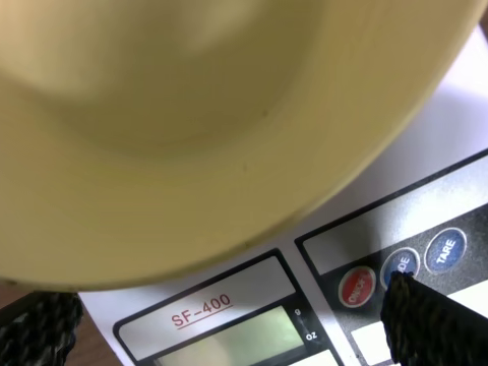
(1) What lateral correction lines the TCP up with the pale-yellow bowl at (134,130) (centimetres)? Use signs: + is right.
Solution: -2.5
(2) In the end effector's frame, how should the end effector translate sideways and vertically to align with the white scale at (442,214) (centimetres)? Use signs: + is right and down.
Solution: [6.5, -2.0]
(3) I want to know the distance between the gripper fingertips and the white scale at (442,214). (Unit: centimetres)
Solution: 6.9
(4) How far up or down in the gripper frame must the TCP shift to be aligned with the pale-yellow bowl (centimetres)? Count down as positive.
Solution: -4.6
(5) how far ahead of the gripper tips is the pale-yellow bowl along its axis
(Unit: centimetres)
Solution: 1.5
